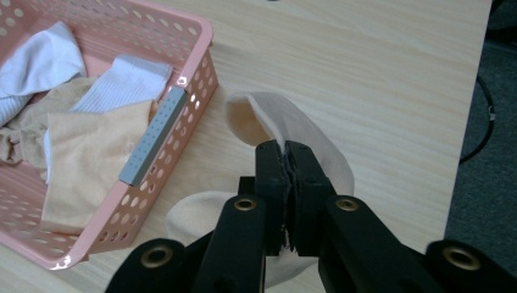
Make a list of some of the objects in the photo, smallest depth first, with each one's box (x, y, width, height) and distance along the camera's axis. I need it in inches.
- white sock: [44, 54, 128, 129], 11.5 in
- pink plastic basket: [0, 0, 218, 270], 11.8 in
- white sock: [0, 22, 85, 105], 12.1 in

